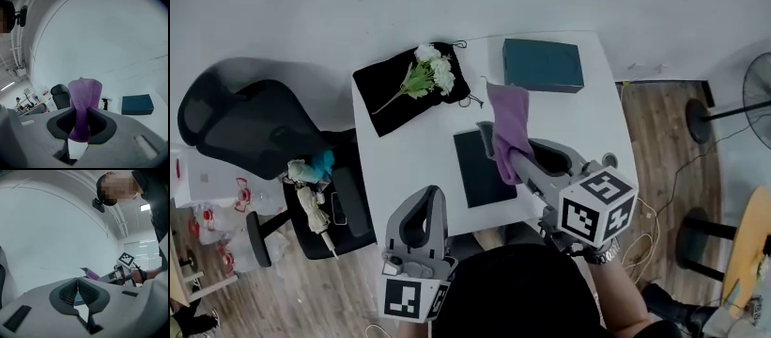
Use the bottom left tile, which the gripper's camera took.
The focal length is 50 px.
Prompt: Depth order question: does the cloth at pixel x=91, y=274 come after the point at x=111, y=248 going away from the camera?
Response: no

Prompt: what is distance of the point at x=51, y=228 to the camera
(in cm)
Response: 44.8 cm

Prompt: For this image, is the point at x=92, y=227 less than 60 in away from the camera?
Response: yes

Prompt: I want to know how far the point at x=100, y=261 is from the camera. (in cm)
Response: 100.6 cm

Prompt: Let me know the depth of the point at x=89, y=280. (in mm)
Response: 94 mm

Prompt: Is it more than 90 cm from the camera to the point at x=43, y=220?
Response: no

